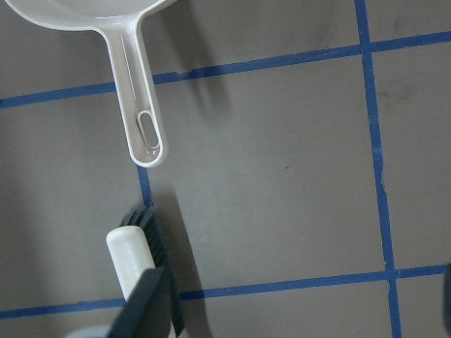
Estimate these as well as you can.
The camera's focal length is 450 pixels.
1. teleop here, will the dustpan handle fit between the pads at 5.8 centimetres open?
Yes.
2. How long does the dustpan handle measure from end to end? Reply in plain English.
It comes to about 12.5 centimetres.
